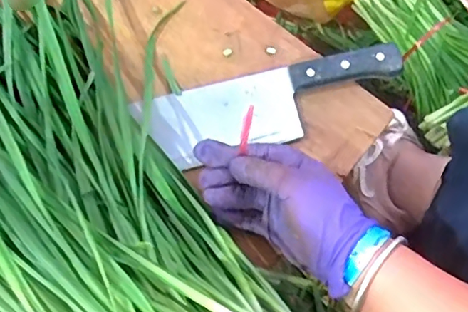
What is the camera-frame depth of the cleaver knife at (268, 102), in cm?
48.4
